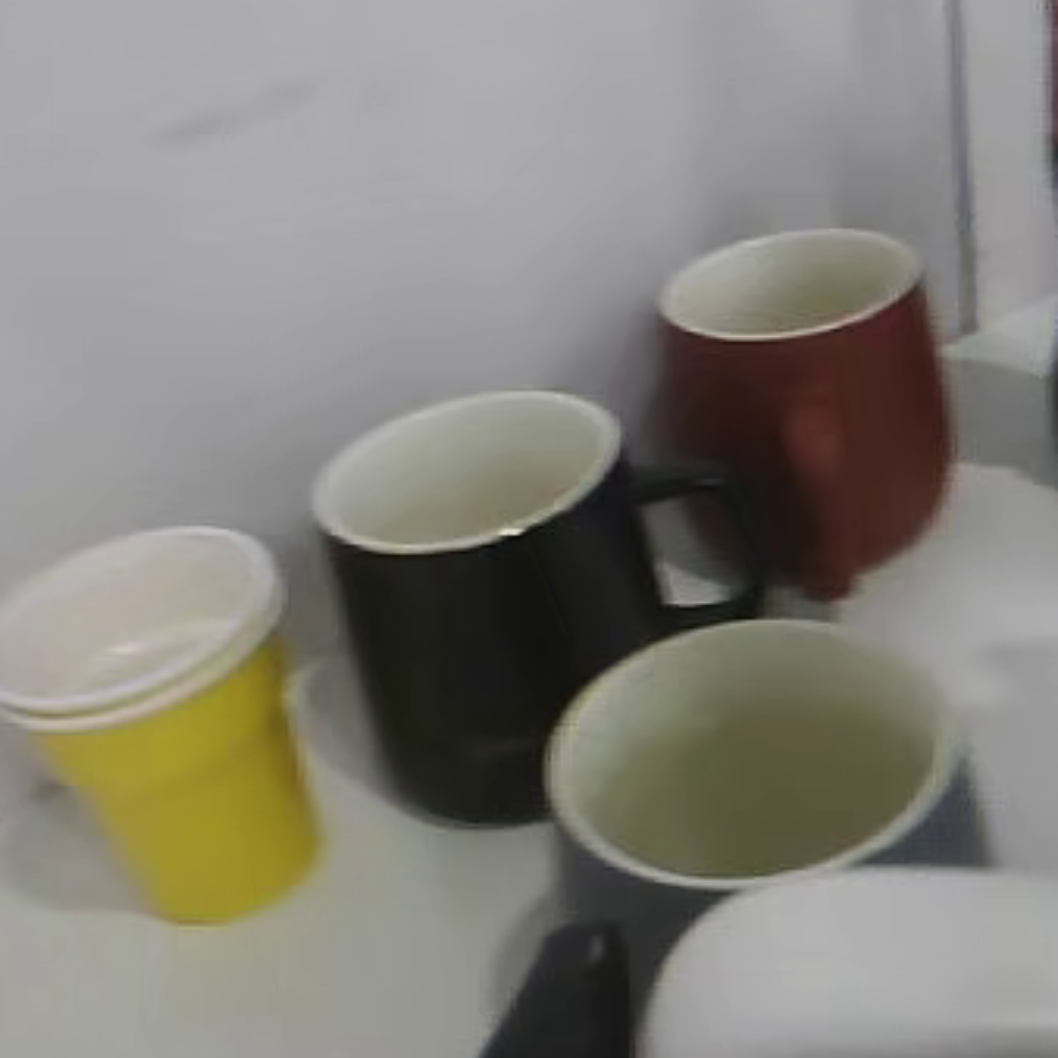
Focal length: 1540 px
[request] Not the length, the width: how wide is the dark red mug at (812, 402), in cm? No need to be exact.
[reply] 9
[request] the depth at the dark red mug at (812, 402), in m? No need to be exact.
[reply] 0.44
